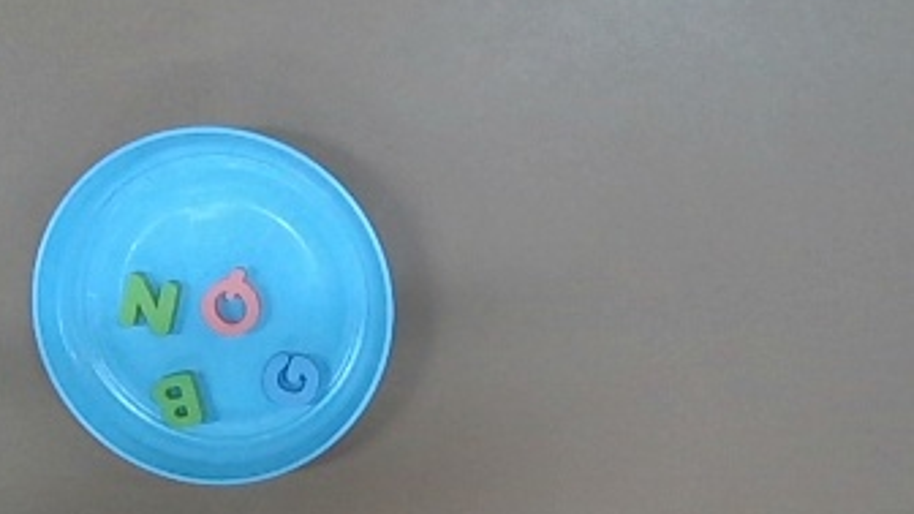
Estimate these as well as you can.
Q: What's the distance to the blue plate from the camera position (centimeters)? Number only.
A: 59.1
Q: Would the blue plate go between two walls 9 centimeters apart? True or false?
A: False.
